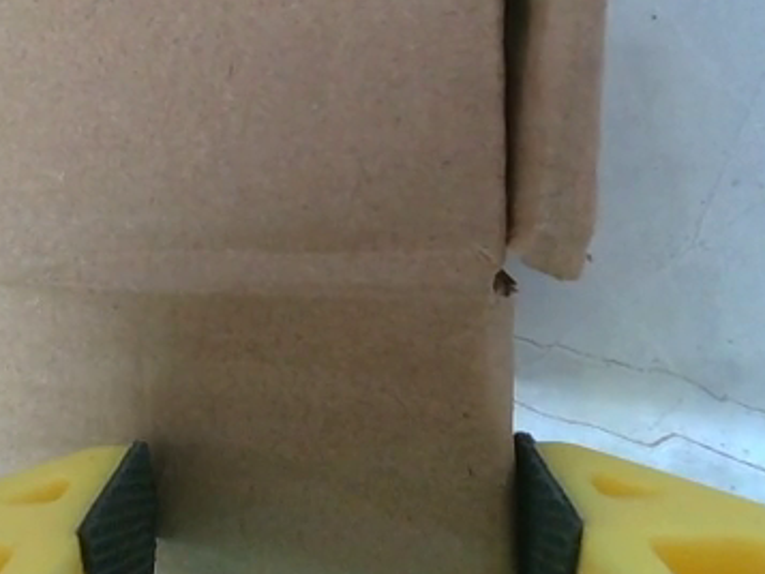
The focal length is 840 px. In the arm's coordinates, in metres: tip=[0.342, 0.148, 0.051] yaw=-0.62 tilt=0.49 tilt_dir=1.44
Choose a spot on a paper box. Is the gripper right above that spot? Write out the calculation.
Paper box: at (283, 408)
Where the gripper would land: (334, 480)
Gap right in the picture ≈ -0.006 m
Gap up in the picture ≈ 0.008 m
Picture right, in the arm's axes = (cos(yaw), sin(yaw)) = (cos(-0.62), sin(-0.62)) = (0.814, -0.581)
Picture up, in the arm's axes = (-sin(yaw), cos(yaw)) = (0.581, 0.814)
Move = gap right × picture right + gap up × picture up = -0.006 × (0.814, -0.581) + 0.008 × (0.581, 0.814) = (0.000, 0.010) m
Target = tip + move = (0.342, 0.148) + (0.000, 0.010) = (0.342, 0.158) m
Distance to move = √(0.000² + 0.010²) = 0.010 m
Lined up (within 0.02 m)? 0.010 < 0.02, so yes
